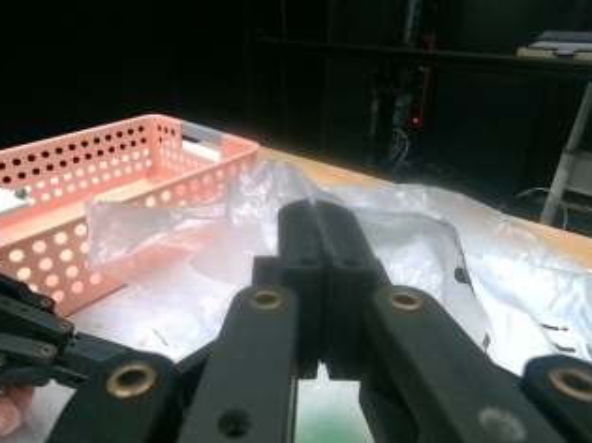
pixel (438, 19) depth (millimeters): 1830
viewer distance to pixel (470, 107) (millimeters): 1812
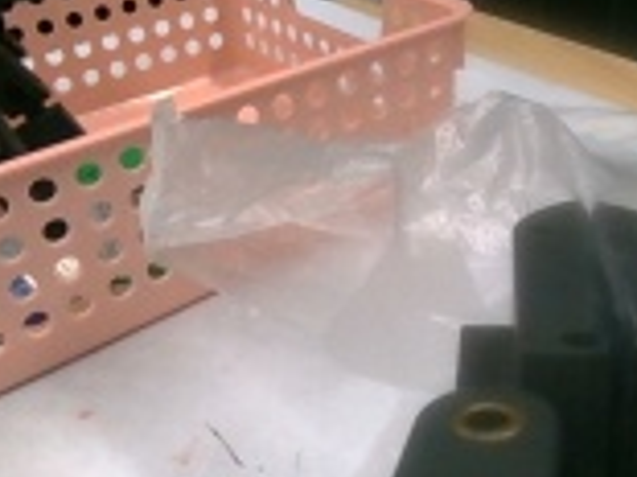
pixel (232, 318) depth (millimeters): 355
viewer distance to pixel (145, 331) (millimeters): 356
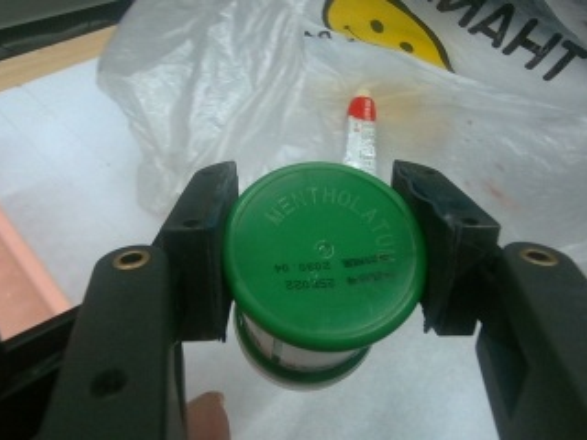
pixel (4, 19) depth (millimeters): 1350
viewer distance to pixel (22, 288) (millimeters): 221
